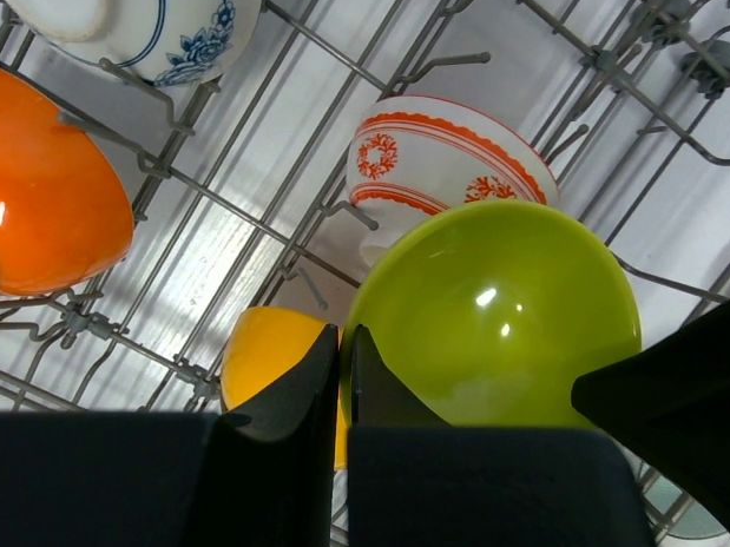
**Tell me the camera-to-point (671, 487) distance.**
35.9 centimetres.

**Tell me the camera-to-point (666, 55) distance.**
30.4 centimetres.

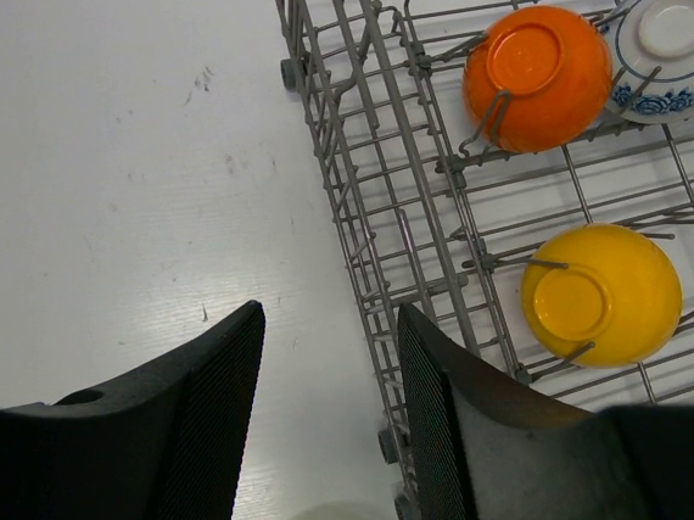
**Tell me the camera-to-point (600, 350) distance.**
32.5 centimetres.

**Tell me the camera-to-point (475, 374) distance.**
9.0 centimetres.

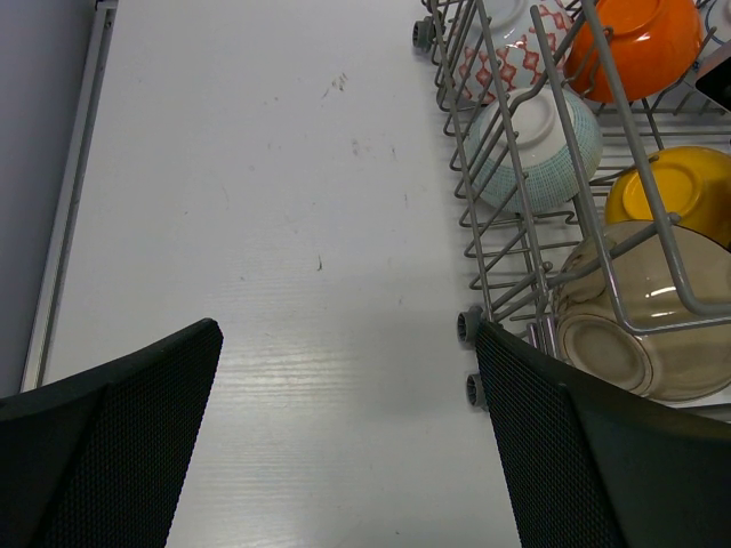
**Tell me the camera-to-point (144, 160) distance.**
43.3 centimetres.

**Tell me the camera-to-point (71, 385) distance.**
8.9 centimetres.

